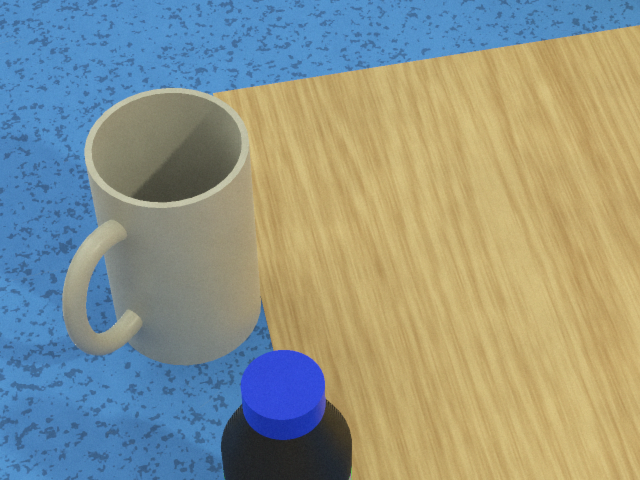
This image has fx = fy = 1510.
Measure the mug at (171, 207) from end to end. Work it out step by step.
Actual size ≈ 12.9 cm
Edge pixels: (154, 359), (186, 89)
Size in the image = √((186 - 154)² + (359 - 89)²) = 272 px
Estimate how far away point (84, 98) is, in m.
0.813
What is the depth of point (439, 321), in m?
0.713
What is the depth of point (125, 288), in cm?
66.9
